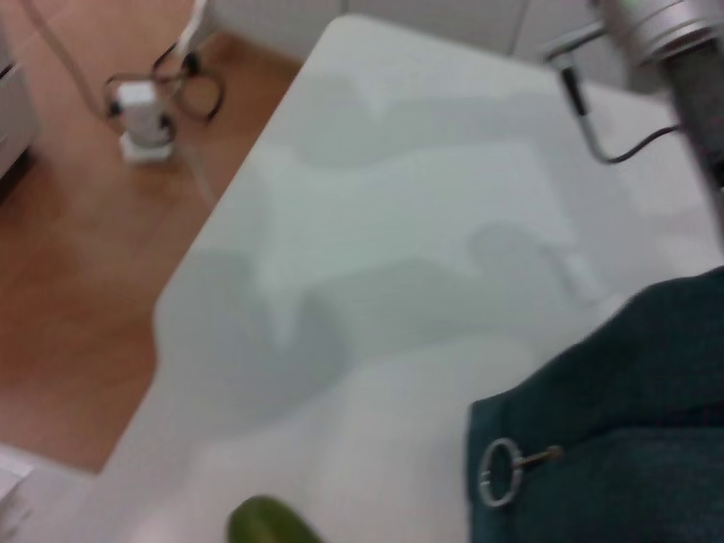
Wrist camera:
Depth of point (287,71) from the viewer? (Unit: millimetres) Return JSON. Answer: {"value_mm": 1777}
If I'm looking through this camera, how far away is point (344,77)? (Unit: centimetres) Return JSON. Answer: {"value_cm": 59.5}
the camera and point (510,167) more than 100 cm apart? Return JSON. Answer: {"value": false}
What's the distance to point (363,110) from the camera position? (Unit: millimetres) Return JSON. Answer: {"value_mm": 575}
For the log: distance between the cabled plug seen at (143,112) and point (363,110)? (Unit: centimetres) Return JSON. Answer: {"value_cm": 110.0}
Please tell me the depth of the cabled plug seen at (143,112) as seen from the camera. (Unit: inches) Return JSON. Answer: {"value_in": 60.3}
